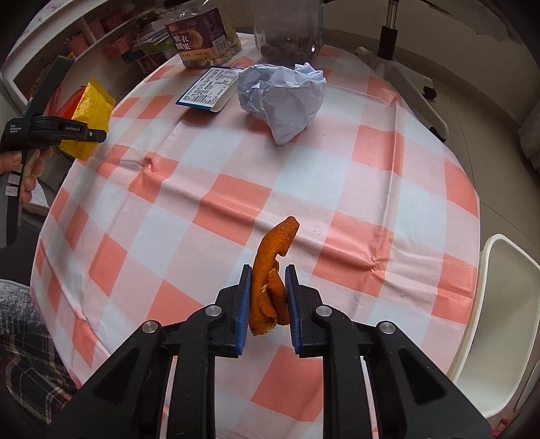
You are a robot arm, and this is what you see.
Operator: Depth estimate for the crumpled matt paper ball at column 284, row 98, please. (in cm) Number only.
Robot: 14.8
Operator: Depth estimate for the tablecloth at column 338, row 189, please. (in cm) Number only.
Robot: 16.9
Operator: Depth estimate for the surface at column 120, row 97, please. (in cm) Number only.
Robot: 88.4
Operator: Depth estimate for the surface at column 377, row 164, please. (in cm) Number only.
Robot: 17.3
